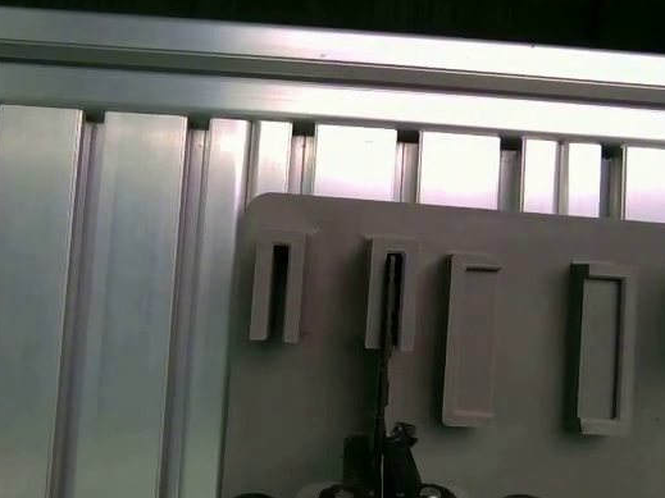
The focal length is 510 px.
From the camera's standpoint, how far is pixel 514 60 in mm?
191

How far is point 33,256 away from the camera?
18.7 centimetres

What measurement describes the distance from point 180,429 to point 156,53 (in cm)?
14.0

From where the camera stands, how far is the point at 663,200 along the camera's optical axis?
19.1 cm

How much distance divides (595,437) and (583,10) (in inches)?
41.33

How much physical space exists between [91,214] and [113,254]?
17 mm

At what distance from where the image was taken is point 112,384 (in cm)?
18.6

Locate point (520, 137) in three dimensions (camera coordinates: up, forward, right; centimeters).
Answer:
(4.3, 19.2, 7.2)

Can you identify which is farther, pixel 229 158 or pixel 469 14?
pixel 469 14

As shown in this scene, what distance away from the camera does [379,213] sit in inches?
7.22

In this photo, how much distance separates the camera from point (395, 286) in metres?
0.16

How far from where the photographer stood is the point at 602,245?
184 mm

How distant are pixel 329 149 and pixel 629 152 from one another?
0.12 meters

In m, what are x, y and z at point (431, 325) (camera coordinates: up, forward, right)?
(-0.027, 0.182, 0.035)

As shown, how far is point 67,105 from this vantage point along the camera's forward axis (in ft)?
0.62
